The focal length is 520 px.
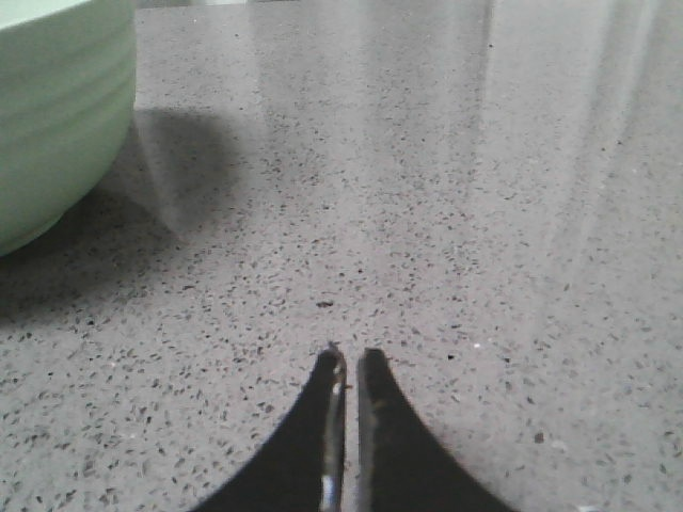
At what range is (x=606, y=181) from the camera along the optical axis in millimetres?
249

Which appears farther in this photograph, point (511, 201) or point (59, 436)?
point (511, 201)

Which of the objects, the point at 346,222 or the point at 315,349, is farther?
the point at 346,222

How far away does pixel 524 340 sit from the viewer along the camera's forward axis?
0.562 feet

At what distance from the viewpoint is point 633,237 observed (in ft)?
0.701

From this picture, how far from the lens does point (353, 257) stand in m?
0.212

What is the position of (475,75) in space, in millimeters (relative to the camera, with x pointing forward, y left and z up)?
(372, -92, 120)

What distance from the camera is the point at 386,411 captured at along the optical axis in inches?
3.43

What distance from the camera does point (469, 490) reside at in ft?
0.219

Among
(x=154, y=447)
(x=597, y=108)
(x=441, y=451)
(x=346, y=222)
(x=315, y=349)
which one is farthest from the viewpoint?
(x=597, y=108)

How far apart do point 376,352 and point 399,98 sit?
0.263 m

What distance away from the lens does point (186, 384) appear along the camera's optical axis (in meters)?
0.163

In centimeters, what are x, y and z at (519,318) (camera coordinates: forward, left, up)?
(18.0, -6.0, -2.5)

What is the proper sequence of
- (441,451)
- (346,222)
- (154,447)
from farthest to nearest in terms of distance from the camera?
(346,222), (154,447), (441,451)

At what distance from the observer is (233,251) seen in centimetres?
21.9

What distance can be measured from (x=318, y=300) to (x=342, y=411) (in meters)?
0.103

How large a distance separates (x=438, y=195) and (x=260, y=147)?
109 millimetres

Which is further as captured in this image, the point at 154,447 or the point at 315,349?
the point at 315,349

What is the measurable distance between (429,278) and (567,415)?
0.225 feet

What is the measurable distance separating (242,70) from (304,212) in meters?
0.209

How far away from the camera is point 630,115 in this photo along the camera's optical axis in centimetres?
30.5

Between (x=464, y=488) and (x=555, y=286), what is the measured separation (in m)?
0.140

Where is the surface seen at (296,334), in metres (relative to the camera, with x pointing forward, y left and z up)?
(0.179, 0.017, -0.031)
